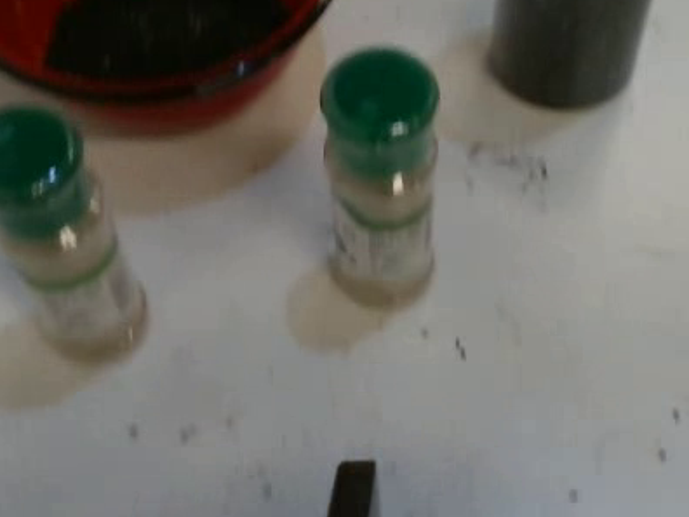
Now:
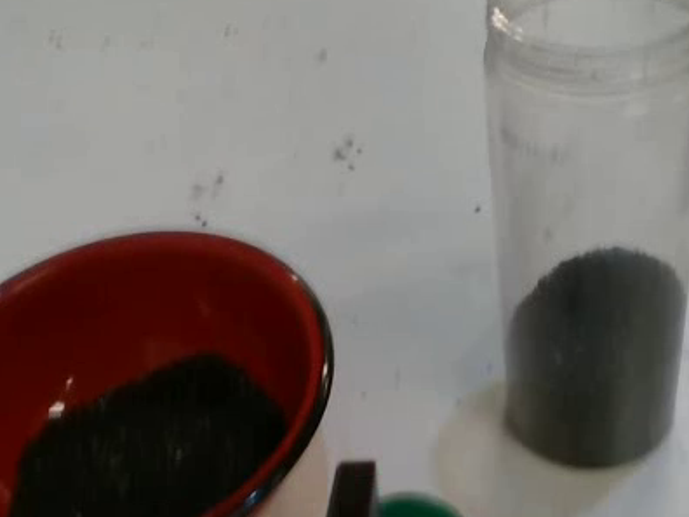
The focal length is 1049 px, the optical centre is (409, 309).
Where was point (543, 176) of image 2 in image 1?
out of view
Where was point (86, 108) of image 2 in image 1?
out of view
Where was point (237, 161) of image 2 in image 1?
out of view
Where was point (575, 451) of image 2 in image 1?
[541, 90]
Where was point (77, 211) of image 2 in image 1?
out of view
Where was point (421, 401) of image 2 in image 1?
[417, 31]
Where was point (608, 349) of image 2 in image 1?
out of view
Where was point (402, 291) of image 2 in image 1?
out of view
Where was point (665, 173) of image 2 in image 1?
out of view
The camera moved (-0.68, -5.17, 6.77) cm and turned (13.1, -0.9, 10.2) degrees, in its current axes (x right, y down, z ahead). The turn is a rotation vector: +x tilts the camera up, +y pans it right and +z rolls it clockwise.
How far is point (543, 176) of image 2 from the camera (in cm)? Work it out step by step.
Same point in image 1: out of view, so can't triangulate
Estimated depth ≈ 30.0 cm
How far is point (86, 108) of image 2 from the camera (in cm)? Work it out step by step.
Same point in image 1: out of view, so can't triangulate
Estimated depth ≈ 59.7 cm
